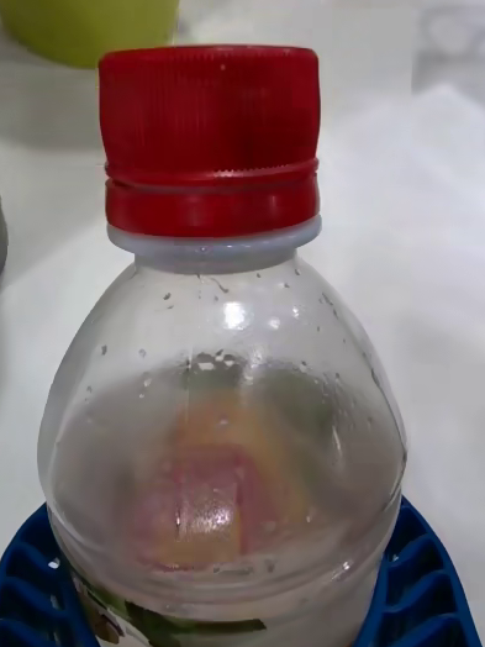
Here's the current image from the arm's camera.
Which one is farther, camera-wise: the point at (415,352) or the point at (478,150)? point at (478,150)
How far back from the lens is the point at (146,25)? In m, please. 0.402
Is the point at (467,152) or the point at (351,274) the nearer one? point at (351,274)
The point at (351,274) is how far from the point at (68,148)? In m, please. 0.239
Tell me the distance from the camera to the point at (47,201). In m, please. 0.351
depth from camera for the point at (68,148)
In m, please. 0.374
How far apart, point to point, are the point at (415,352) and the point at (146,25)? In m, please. 0.343
